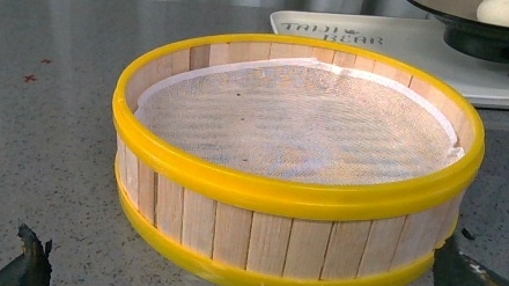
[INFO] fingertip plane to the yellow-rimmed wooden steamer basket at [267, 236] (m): 0.088
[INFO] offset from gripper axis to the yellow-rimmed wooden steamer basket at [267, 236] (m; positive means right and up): [0.024, -0.064]
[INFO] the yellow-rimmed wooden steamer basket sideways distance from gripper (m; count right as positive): 0.024
